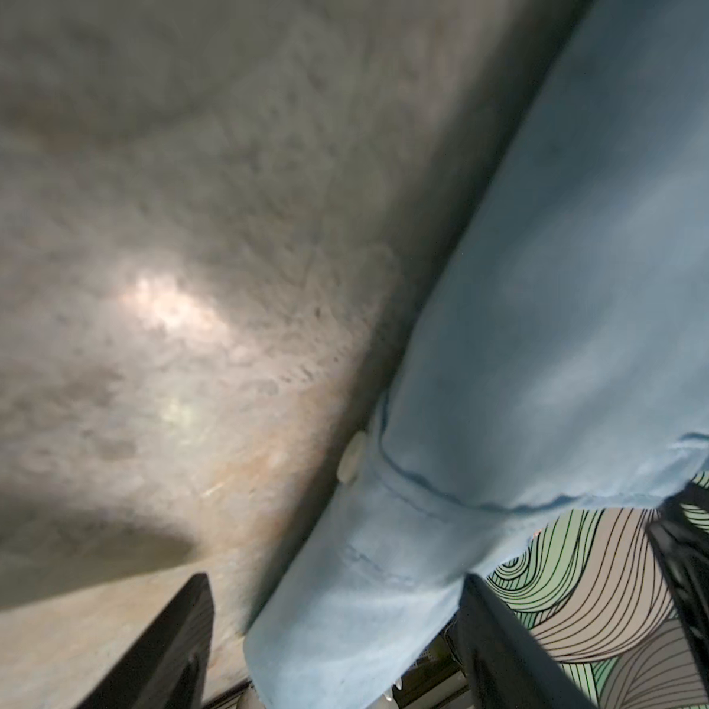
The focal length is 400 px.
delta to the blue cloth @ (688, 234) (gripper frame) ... Right 4.7 cm / up 7.8 cm / back 0.8 cm.
